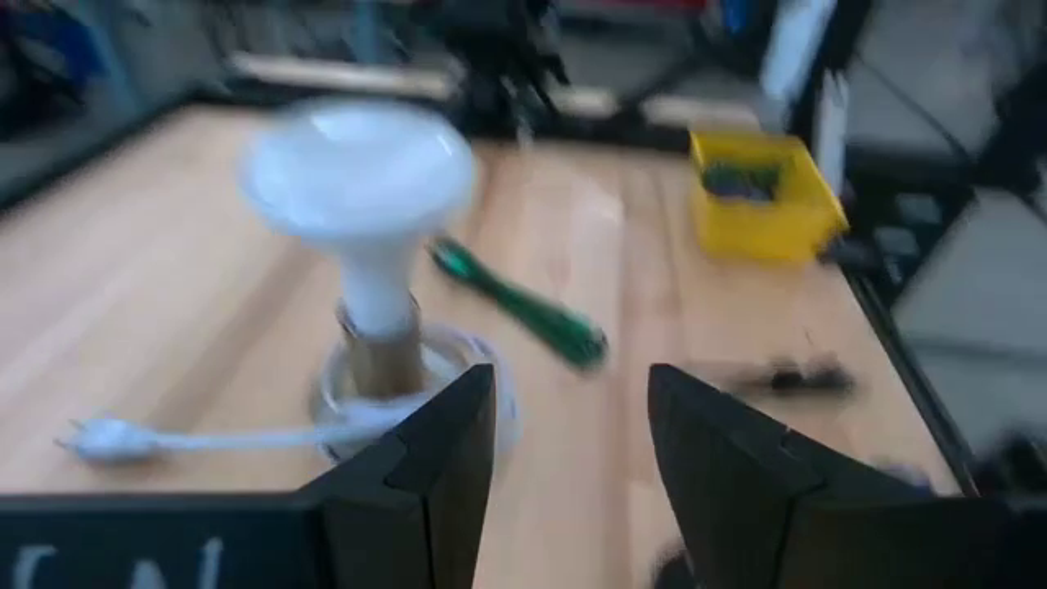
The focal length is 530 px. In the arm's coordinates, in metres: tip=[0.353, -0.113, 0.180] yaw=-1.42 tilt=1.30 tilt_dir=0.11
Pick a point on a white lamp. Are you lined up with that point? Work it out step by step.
White lamp: at (362, 180)
Where the gripper would land if lowered vertically: below the image
Gap right in the image ≈ -0.073 m
Gap up in the image ≈ 0.115 m
Image right, in the arm's axes = (cos(yaw), sin(yaw)) = (cos(-1.42), sin(-1.42)) = (0.150, -0.989)
Image up, in the arm's axes = (-sin(yaw), cos(yaw)) = (0.989, 0.150)
Move = gap right · image right + gap up · image up = -0.073 · (0.150, -0.989) + 0.115 · (0.989, 0.150) = (0.103, 0.089) m
New position = tip + move = (0.353, -0.113) + (0.103, 0.089) = (0.456, -0.024) m
Distance to move = √(0.103² + 0.089²) = 0.136 m
Lined up (within 0.02 m)? 0.136 ≥ 0.02, so no
